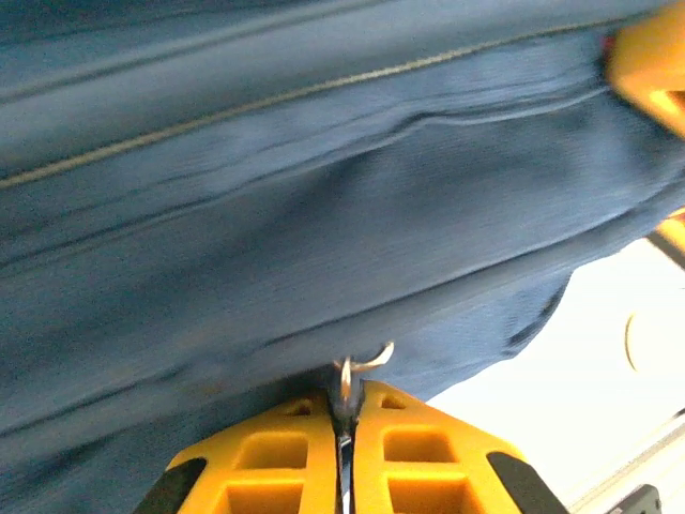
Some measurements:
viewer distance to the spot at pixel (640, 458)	17.5 in
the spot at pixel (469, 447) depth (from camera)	2.5 in
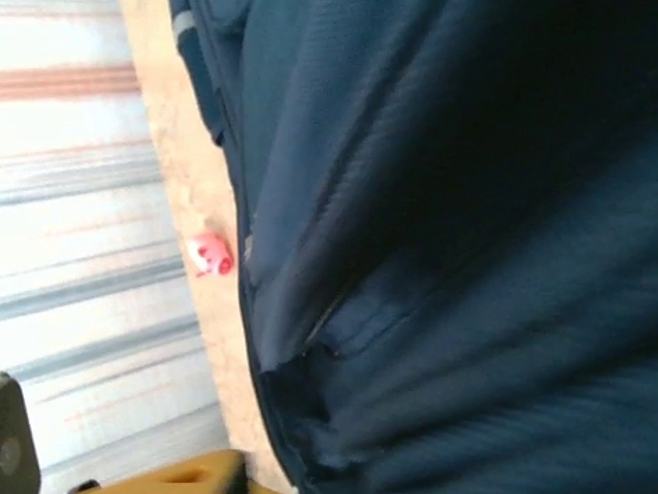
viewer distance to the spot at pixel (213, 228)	20.1 in
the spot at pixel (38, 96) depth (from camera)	23.1 in
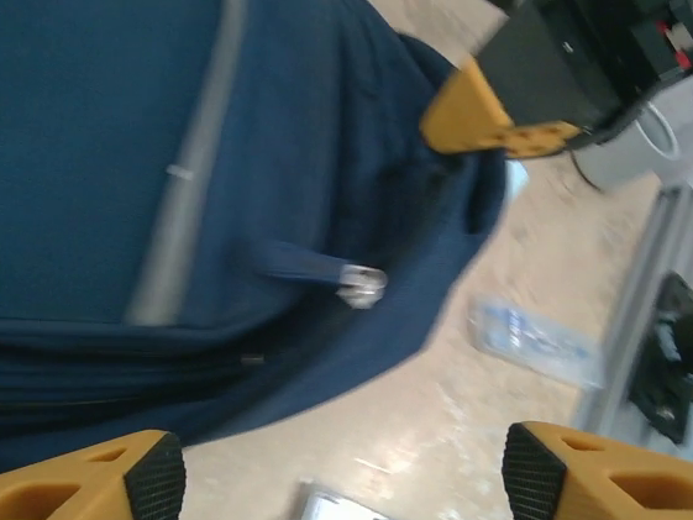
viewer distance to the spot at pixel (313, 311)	6.7 in
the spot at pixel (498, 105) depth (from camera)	8.1 in
